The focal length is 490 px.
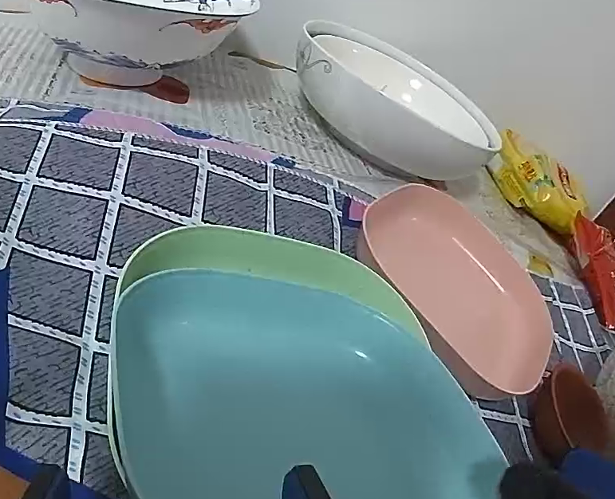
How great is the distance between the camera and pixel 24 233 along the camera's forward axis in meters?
0.188

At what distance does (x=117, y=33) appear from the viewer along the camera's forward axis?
26.6 cm

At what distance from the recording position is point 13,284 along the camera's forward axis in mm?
168

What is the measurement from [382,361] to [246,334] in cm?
6.2

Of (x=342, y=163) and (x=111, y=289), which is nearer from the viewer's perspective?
(x=111, y=289)

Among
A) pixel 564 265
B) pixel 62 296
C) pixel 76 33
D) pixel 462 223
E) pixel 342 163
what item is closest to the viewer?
pixel 62 296

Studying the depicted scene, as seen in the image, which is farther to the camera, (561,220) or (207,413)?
(561,220)

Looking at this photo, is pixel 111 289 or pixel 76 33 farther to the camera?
pixel 76 33

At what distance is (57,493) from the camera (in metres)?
0.085

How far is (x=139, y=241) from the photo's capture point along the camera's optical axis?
0.220m

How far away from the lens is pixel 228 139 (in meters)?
0.328

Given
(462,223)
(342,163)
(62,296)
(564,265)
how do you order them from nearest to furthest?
1. (62,296)
2. (462,223)
3. (342,163)
4. (564,265)

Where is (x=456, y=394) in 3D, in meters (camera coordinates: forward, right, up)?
(0.195, 0.065, -0.057)

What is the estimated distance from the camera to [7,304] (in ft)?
0.527

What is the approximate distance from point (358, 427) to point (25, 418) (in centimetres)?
12.6

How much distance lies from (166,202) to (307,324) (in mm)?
94

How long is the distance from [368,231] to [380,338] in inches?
3.33

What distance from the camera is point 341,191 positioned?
1.044 feet

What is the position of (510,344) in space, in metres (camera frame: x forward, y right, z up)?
(0.305, 0.139, -0.055)

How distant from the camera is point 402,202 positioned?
0.325 metres

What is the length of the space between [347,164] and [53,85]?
222mm

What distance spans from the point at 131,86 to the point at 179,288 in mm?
221

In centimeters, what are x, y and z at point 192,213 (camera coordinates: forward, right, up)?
(24.6, -5.8, 1.9)
